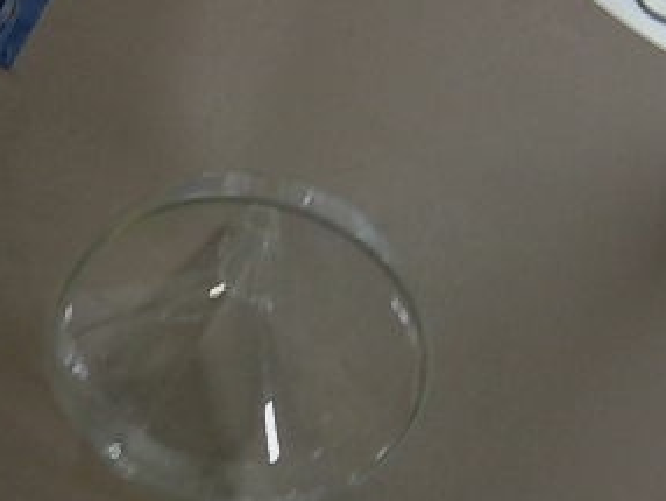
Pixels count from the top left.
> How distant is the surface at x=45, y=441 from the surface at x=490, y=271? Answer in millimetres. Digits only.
203
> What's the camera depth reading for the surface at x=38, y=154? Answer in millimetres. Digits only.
365
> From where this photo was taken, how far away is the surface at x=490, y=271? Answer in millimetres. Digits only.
454
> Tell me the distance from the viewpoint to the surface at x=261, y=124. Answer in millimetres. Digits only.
420
